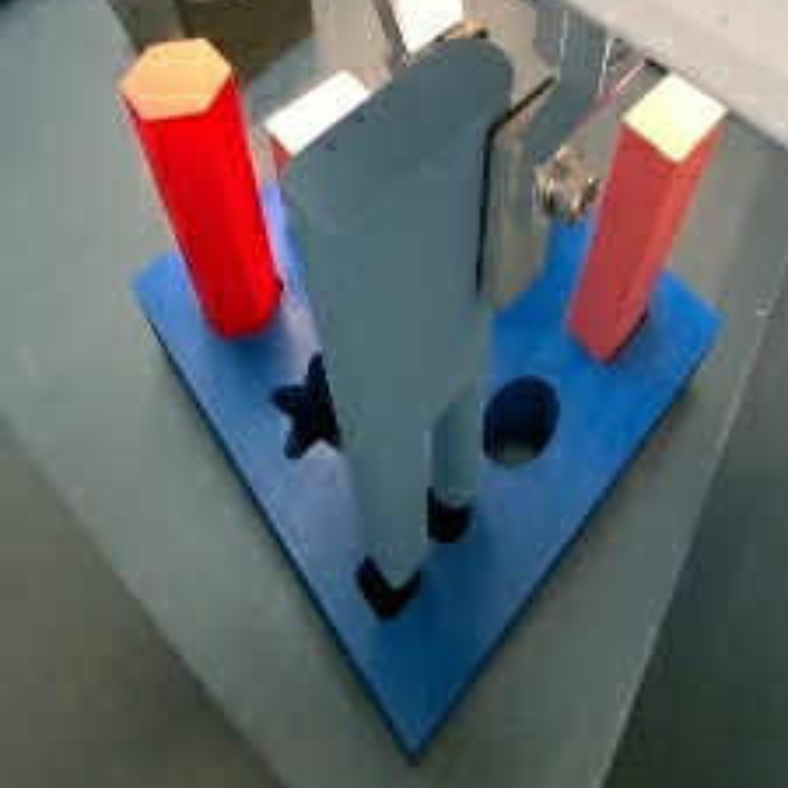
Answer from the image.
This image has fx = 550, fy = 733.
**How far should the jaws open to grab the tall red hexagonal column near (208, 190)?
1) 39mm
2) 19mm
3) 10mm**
1

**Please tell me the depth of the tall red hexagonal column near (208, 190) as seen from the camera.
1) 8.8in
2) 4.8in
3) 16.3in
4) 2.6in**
1

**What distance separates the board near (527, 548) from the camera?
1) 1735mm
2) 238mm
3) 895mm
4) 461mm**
2

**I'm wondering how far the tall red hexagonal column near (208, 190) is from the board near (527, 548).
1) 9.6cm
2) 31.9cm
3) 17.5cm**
3

